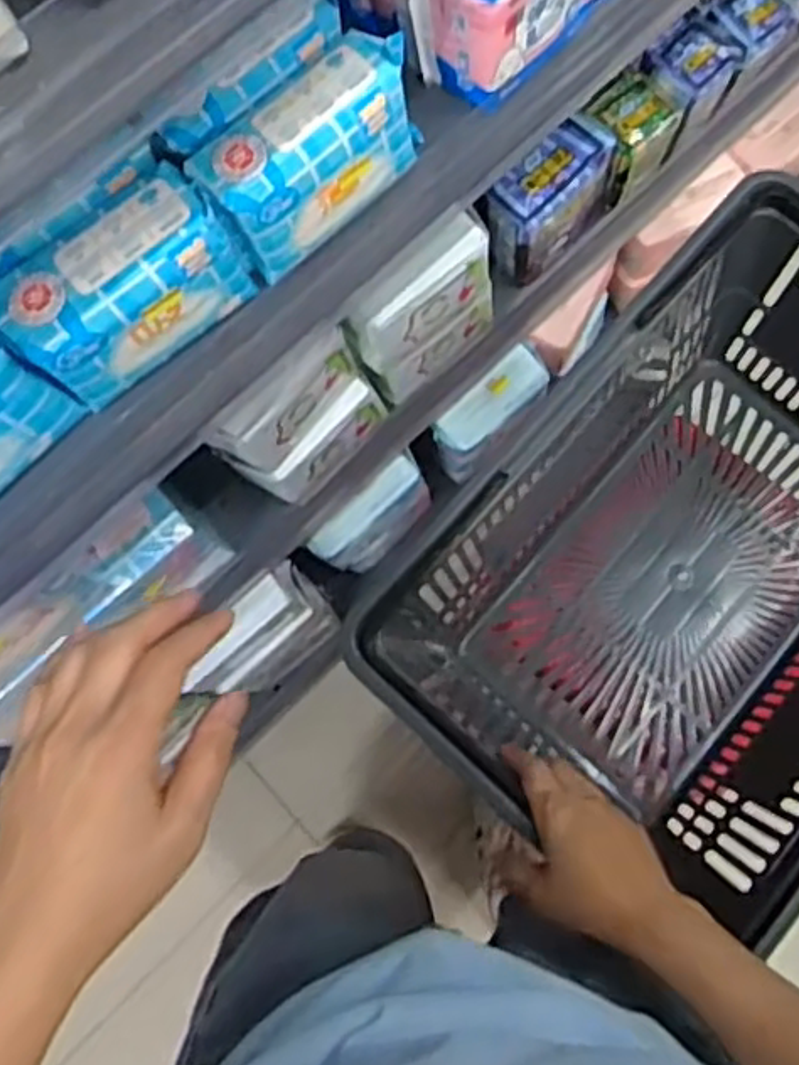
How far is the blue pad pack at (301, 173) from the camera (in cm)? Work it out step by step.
Edges: (219, 210), (401, 66)
Actual size ≈ 12.2 cm
Size in pixels = √((401 - 219)² + (210 - 66)²) = 232 px
Focal length ≈ 950 px
Depth = focal length · actual size / size in pixels = 950 · 12.2 / 232 = 50.0 cm
